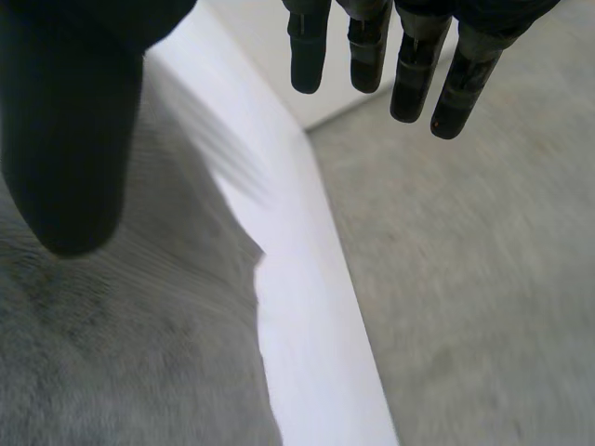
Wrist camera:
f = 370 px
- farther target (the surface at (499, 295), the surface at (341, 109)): surface at (341, 109)
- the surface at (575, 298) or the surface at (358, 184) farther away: surface at (358, 184)
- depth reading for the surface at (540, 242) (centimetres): 57.9
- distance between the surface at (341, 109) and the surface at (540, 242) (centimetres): 51.4
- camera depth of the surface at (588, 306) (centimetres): 51.7
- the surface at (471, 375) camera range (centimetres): 54.9
